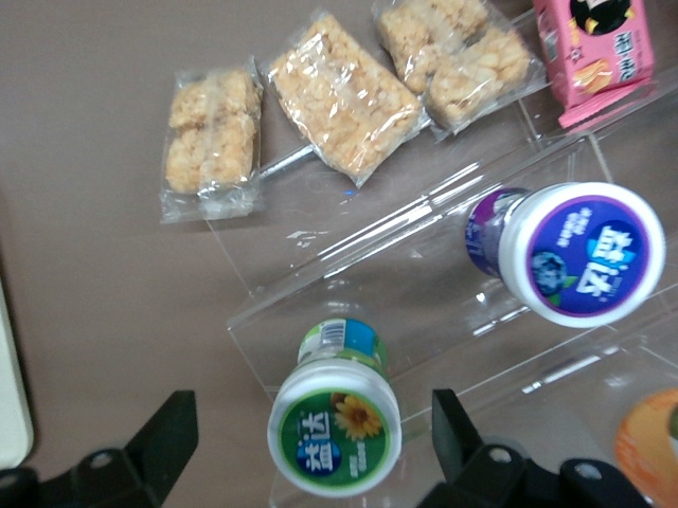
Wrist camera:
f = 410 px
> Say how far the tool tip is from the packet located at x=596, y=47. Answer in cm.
About 24.9 cm straight-line.
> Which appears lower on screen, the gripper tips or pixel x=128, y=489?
Pixel x=128, y=489 is lower in the shot.
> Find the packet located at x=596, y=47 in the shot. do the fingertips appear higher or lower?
The fingertips are lower in the shot.
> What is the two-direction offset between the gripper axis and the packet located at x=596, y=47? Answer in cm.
Move 15.7 cm right and 16.3 cm up.
